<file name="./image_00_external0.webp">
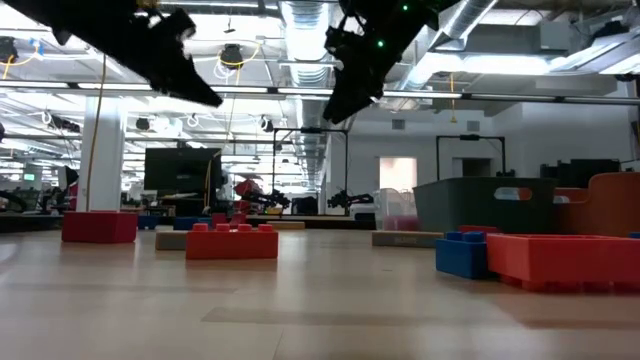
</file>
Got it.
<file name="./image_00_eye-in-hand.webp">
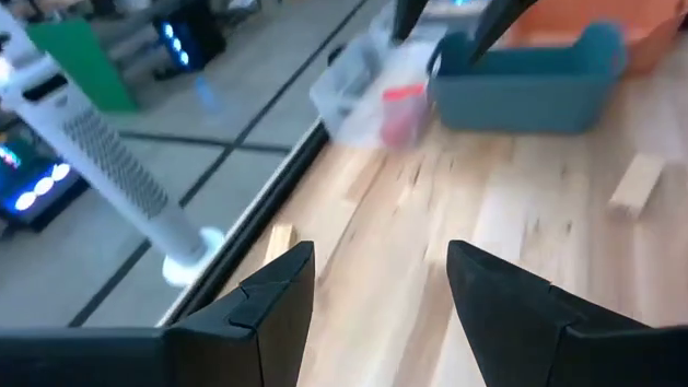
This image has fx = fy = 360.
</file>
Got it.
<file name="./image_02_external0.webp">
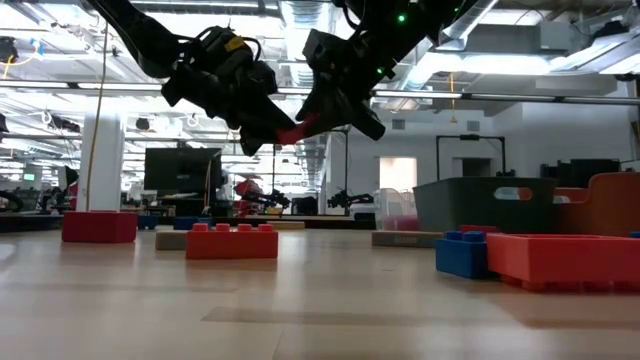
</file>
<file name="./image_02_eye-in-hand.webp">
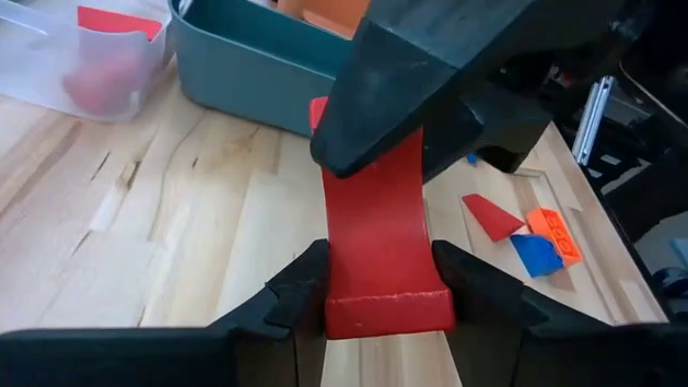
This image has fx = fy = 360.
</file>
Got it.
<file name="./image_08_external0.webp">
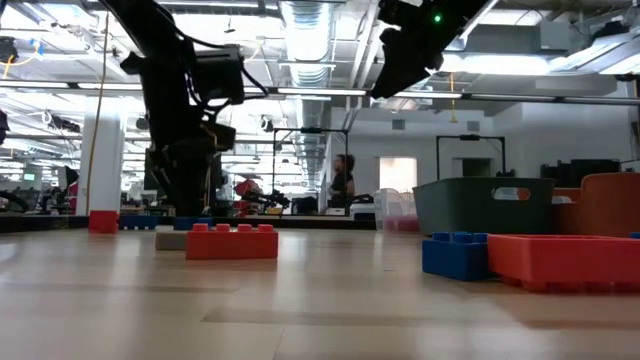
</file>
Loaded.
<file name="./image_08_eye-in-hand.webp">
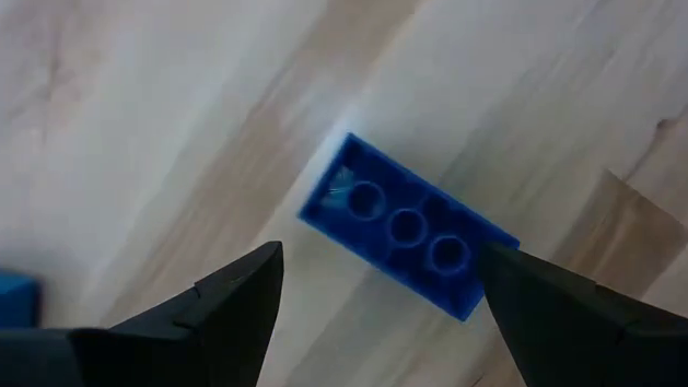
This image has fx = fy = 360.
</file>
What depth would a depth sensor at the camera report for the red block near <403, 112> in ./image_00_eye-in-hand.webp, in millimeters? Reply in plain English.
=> Around 427mm.
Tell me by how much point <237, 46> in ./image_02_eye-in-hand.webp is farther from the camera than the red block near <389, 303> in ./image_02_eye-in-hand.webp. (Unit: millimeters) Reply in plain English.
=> About 173mm.
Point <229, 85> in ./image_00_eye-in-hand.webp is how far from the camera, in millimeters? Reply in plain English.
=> Point <229, 85> in ./image_00_eye-in-hand.webp sits about 2913mm away.
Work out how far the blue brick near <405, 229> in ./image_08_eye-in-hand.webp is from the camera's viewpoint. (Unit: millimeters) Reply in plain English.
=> It's roughly 116mm from the lens.
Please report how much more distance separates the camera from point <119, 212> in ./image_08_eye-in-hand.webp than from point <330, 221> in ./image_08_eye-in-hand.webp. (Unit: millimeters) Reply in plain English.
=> Around 30mm deeper.
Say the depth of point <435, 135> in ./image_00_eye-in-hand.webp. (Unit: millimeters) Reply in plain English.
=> Roughly 470mm from the viewpoint.
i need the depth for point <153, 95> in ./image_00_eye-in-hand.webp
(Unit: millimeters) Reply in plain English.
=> Estimated at 3188mm.
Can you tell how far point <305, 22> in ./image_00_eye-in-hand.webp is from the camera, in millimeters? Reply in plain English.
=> 3527mm, roughly.
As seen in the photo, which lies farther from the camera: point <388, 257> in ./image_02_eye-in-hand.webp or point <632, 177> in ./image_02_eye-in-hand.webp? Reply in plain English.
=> Point <632, 177> in ./image_02_eye-in-hand.webp is farther.
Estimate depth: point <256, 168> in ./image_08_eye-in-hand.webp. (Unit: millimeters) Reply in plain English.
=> 141mm.
